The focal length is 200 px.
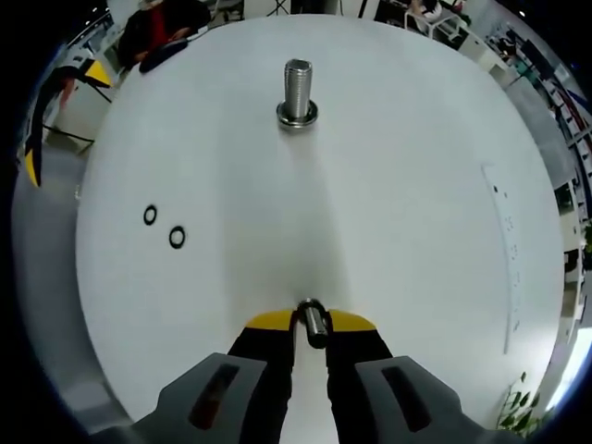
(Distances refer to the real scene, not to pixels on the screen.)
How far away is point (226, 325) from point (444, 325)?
0.193 metres

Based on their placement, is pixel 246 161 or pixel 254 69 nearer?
pixel 246 161

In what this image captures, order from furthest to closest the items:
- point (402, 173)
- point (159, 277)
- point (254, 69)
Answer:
point (254, 69), point (402, 173), point (159, 277)

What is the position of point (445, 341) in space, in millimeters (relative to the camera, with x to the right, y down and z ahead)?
(139, 112, 128)

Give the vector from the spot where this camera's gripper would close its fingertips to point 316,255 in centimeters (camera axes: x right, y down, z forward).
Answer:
(0.7, -4.0, 1.6)

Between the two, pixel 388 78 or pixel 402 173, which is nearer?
pixel 402 173

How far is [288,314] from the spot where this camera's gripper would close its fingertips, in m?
0.035

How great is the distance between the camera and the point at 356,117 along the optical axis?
17.0 centimetres

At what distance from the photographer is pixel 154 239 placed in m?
0.138

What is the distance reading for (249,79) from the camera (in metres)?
0.178

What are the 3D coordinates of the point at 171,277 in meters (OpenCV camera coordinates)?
(-0.108, 0.042, 0.132)

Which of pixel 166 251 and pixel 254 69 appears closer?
pixel 166 251

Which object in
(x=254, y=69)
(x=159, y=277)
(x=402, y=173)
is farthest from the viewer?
(x=254, y=69)

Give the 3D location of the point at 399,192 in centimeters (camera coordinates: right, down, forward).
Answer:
(8.4, -2.9, 15.5)

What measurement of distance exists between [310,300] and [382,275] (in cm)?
5.9

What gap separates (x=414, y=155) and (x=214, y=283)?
21.4cm

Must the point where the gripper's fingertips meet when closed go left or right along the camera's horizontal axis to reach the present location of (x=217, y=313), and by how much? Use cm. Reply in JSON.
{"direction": "left", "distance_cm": 6.8}

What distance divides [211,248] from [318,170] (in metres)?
0.105

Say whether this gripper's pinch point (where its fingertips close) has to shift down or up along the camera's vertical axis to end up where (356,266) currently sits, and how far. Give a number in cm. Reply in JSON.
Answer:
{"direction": "up", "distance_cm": 3.2}

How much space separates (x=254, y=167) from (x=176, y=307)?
0.441 ft

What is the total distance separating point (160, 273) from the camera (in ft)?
0.434

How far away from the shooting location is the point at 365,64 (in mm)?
196

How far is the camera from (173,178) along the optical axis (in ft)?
0.489

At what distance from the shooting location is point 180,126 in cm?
16.2

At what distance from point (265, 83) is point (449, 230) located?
0.246 m

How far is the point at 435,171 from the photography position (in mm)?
162

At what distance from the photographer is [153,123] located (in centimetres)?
16.3
